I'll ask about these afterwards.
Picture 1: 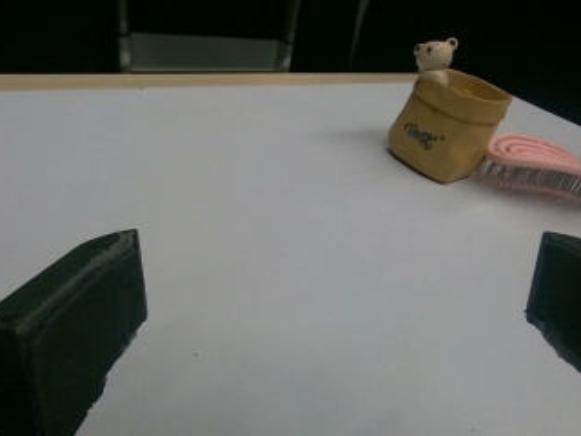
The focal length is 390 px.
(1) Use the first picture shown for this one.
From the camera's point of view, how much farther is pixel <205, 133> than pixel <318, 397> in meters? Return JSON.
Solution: {"result_m": 0.173}
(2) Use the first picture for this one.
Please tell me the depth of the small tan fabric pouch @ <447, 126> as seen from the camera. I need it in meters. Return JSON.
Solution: {"result_m": 0.311}
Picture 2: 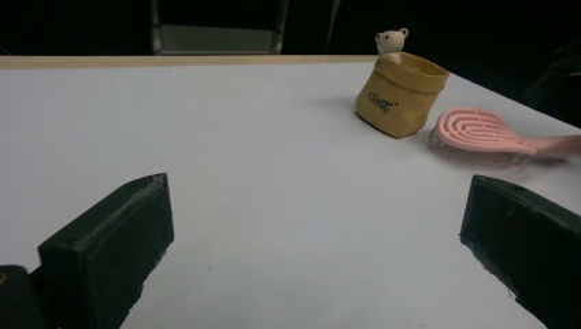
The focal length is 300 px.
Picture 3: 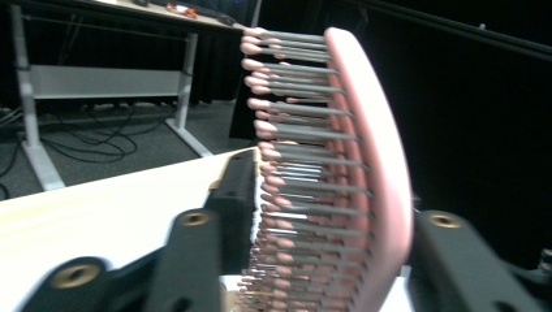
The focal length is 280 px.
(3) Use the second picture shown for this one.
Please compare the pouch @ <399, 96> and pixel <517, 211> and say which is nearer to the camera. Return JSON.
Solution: {"result": "pixel <517, 211>"}
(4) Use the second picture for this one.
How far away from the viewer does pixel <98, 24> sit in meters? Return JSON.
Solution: {"result_m": 1.145}
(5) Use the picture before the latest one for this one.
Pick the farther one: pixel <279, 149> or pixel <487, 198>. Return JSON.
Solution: {"result": "pixel <279, 149>"}
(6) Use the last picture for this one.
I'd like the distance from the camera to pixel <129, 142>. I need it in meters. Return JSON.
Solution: {"result_m": 1.524}
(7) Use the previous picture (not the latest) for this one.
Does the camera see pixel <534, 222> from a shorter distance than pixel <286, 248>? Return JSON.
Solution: {"result": true}
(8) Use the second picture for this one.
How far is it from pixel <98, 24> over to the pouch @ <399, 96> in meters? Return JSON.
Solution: {"result_m": 1.286}
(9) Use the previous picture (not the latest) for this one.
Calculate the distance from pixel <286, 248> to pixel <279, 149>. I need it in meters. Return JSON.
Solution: {"result_m": 0.112}
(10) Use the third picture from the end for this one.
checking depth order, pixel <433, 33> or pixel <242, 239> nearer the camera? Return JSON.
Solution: {"result": "pixel <242, 239>"}
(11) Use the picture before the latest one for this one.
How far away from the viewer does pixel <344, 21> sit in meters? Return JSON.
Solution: {"result_m": 1.684}
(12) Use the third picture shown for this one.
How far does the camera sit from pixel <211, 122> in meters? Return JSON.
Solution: {"result_m": 1.981}
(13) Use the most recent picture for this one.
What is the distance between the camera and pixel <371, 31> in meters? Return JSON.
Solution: {"result_m": 1.185}
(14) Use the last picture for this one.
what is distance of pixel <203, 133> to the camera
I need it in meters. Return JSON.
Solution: {"result_m": 1.827}
